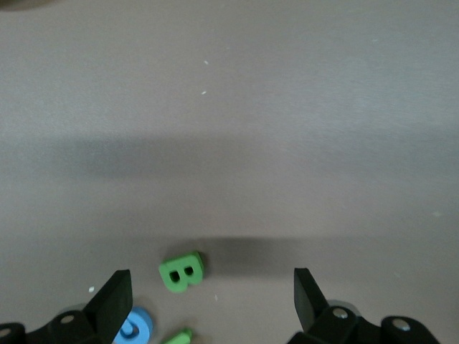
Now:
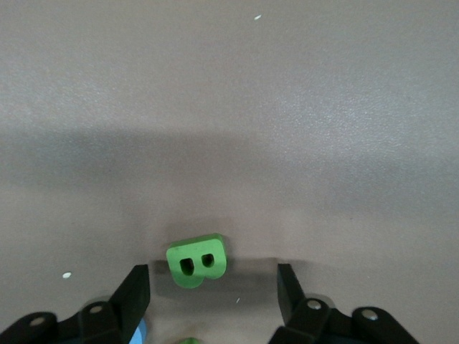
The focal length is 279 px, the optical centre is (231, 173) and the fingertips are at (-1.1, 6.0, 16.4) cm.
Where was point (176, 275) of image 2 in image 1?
[167, 282]
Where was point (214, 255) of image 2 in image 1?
[193, 268]
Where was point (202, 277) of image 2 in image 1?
[186, 284]
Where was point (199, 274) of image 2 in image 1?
[183, 281]
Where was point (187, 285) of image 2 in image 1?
[176, 290]
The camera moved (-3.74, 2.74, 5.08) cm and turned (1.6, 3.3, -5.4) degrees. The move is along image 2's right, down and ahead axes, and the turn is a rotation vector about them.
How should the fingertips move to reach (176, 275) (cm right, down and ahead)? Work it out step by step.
In image 1: (167, 282)
Lens distortion: small
Without the rotation = (167, 282) rotated by (-1.6, -3.3, 5.4) degrees = (138, 285)
Shift in x = 138 - 176 = -38 px
Pixels from centre = 138 - 231 = -93 px
Depth = (focal length * move right - pixels from centre * move ahead) / shift = (279 * (-3.74) - (-93) * 5.08) / (-38) = (-1043.46 - (-472.44)) / (-38) = -571.02 / (-38) = 15.0 cm
Right of the camera = (x - centre x) * depth / focal length = (176 - 231) * 15.0 / 279 = -3.0 cm
Down from the camera = (y - centre y) * depth / focal length = (275 - 173) * 15.0 / 279 = 5.5 cm
Offset = (right, down, depth) - fingertips = (-3.0, 5.5, 15.0) - (-1.1, 6.0, 16.4) = (-1.9, -0.5, -1.4) cm
Would the fingertips close on that exact spot? yes
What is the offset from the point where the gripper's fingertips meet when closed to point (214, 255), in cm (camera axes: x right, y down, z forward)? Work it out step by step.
In image 1: (193, 268)
Lens distortion: small
Without the rotation = (193, 268) rotated by (-1.6, -3.3, 5.4) degrees = (167, 273)
Shift in x = 167 - 214 = -47 px
Pixels from centre = 167 - 231 = -64 px
Depth = (focal length * move right - pixels from centre * move ahead) / shift = (279 * (-3.74) - (-64) * 5.08) / (-47) = (-1043.46 - (-325.12)) / (-47) = -718.34 / (-47) = 15.3 cm
Right of the camera = (x - centre x) * depth / focal length = (214 - 231) * 15.3 / 279 = -0.9 cm
Down from the camera = (y - centre y) * depth / focal length = (255 - 173) * 15.3 / 279 = 4.5 cm
Offset = (right, down, depth) - fingertips = (-0.9, 4.5, 15.3) - (-1.1, 6.0, 16.4) = (0.2, -1.5, -1.1) cm
Would the fingertips close on that exact spot? maybe
